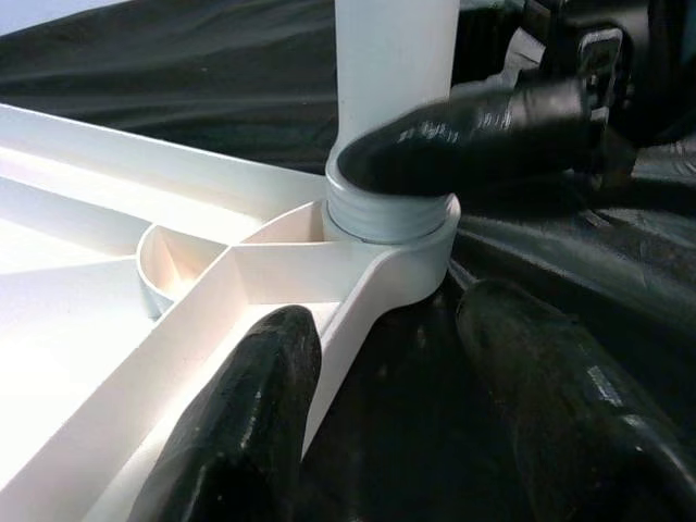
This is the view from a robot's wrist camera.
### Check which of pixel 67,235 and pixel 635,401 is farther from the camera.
pixel 67,235

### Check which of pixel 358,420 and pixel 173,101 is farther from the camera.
pixel 173,101

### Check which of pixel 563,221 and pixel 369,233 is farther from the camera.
pixel 563,221

